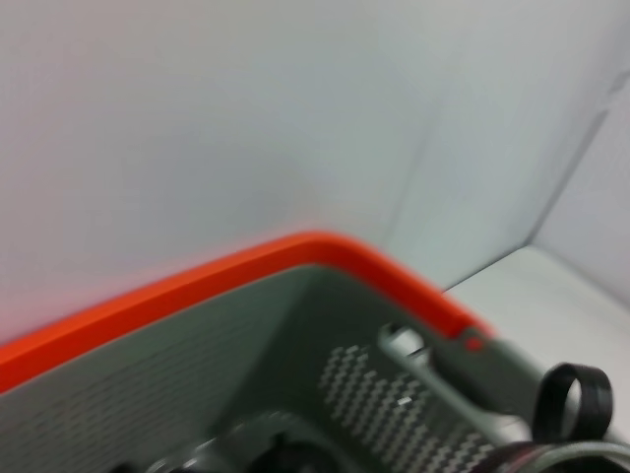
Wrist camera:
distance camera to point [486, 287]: 0.72 metres
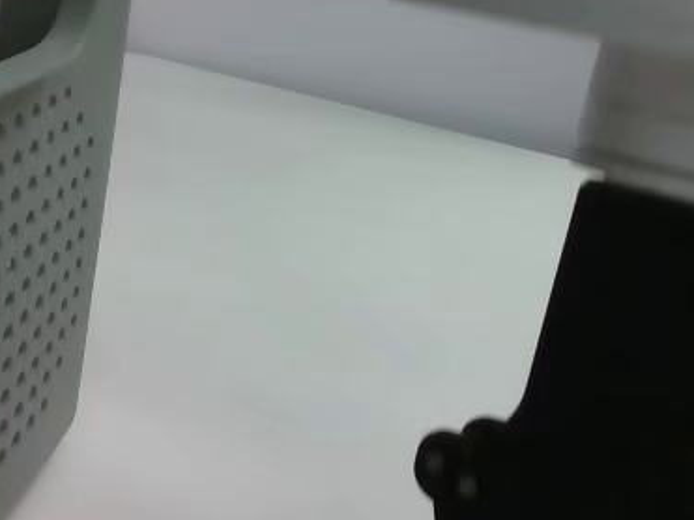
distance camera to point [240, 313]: 0.52 metres
